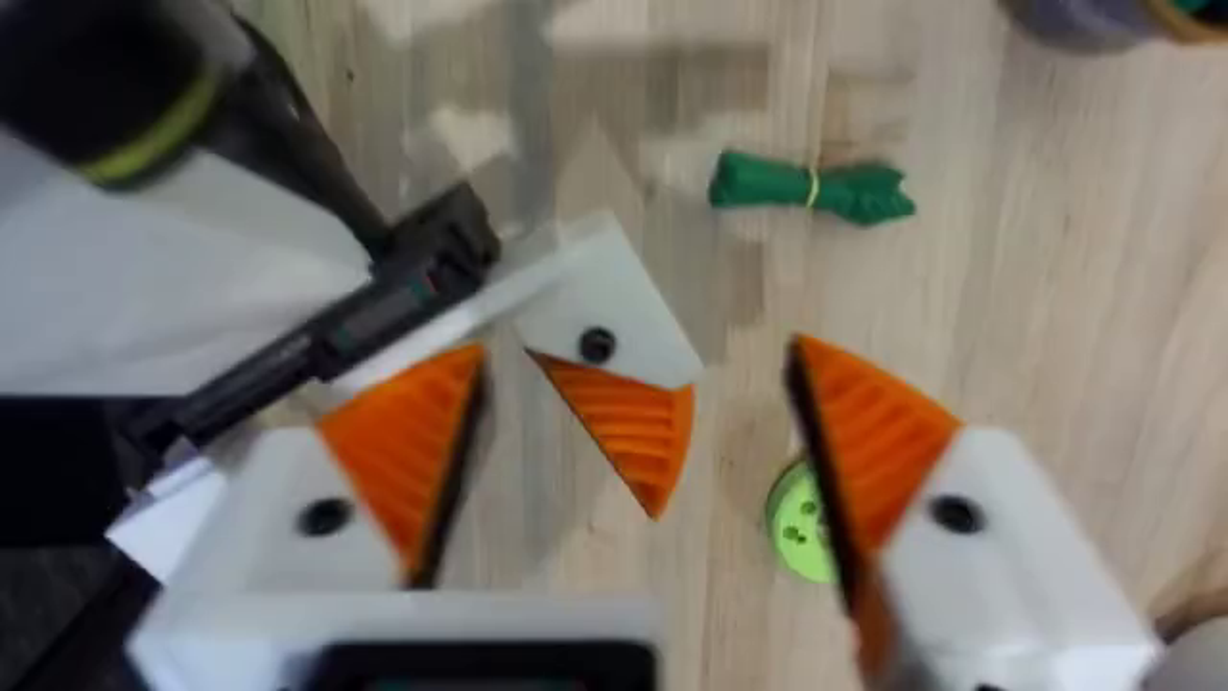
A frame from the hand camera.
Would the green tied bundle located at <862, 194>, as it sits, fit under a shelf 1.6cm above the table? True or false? false
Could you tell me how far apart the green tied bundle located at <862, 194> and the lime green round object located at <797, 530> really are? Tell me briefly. roughly 20.1cm
